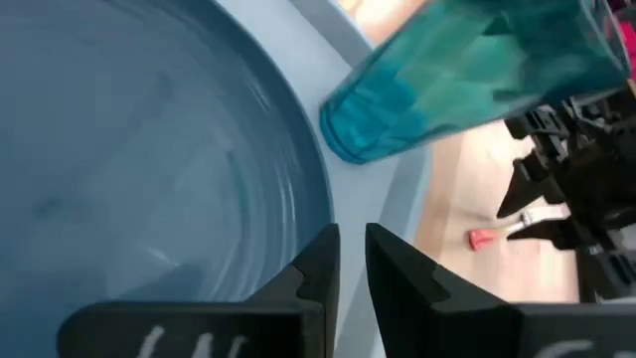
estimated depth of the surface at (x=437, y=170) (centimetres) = 32
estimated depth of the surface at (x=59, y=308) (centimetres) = 12
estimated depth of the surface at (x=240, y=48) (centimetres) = 18
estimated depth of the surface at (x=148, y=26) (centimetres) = 17
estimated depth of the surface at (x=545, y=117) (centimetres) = 30
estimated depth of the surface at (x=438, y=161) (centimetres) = 33
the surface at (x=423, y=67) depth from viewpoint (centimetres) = 16
